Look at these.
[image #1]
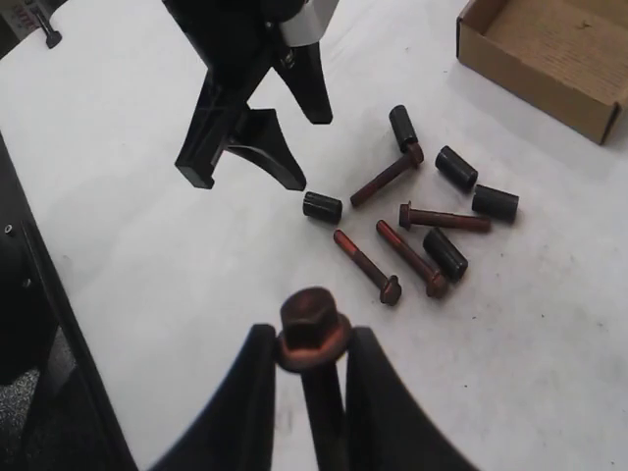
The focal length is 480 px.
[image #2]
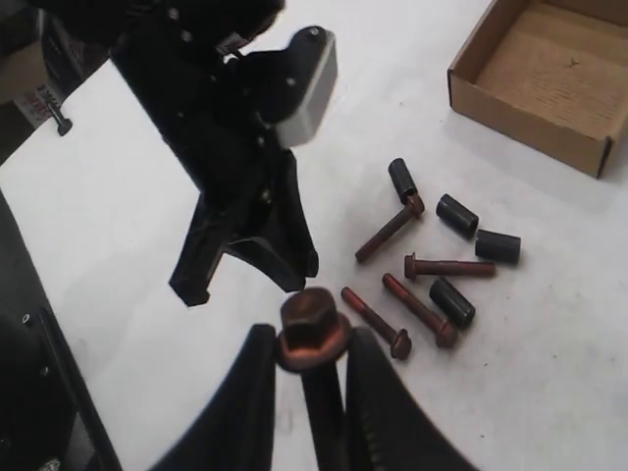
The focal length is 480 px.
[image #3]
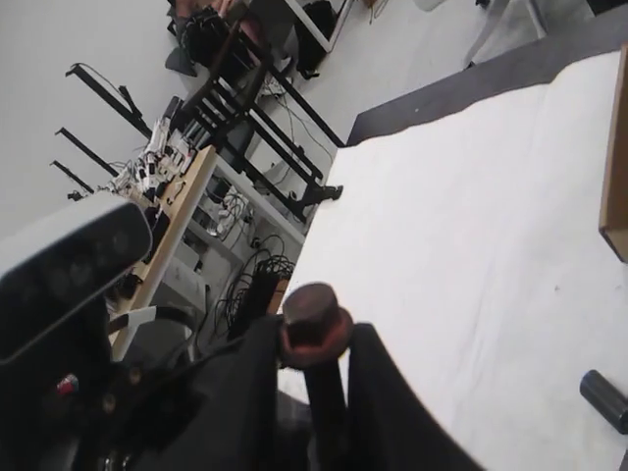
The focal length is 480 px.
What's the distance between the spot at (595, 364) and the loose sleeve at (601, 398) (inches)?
1.3
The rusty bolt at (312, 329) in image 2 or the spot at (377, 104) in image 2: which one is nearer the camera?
rusty bolt at (312, 329) in image 2
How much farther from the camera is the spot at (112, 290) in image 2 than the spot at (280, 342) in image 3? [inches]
15.1
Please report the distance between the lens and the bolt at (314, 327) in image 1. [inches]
4.2
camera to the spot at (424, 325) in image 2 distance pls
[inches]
14.9
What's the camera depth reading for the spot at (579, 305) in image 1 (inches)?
13.4
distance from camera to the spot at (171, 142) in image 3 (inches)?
80.6
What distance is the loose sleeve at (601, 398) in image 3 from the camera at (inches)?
12.6
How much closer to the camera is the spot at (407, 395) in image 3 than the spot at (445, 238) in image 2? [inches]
12.7
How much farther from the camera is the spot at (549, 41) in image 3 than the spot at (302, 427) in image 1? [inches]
9.6
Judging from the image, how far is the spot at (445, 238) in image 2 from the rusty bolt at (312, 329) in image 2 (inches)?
12.9
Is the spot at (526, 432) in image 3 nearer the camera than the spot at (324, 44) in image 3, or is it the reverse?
spot at (526, 432) in image 3
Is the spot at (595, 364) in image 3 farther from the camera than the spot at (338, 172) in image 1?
No.
